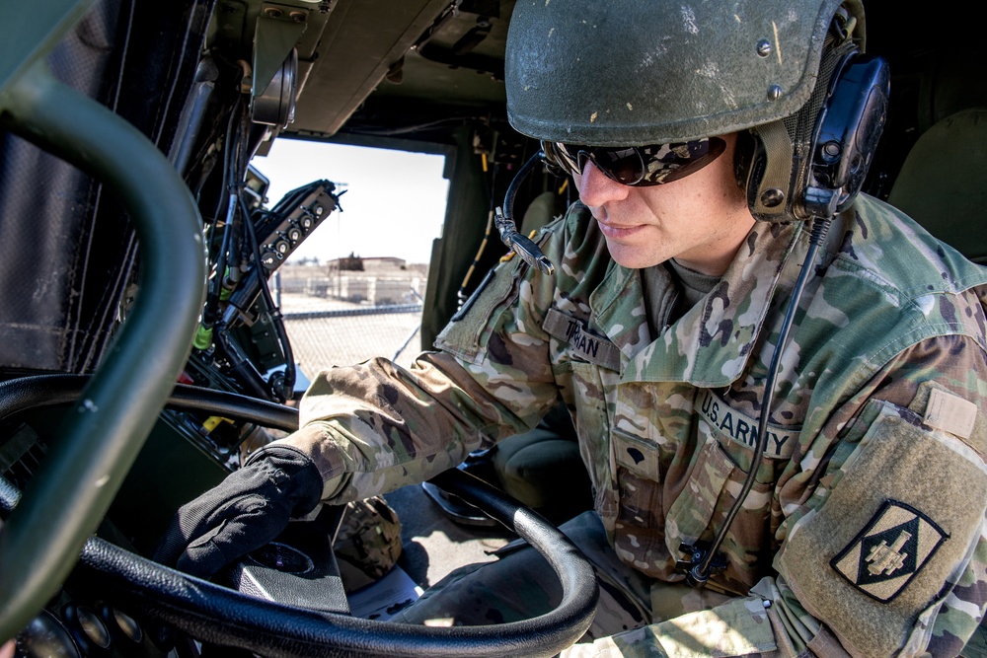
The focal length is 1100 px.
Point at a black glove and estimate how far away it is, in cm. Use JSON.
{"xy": [241, 511], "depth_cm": 92.7}
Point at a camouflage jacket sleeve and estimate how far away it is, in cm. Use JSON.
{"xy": [429, 401], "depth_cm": 114.6}
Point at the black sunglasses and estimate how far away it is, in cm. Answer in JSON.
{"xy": [639, 159], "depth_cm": 93.3}
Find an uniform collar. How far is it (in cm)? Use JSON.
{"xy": [706, 323], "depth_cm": 104.4}
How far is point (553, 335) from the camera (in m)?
1.193
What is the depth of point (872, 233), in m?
1.015
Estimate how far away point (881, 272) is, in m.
0.968
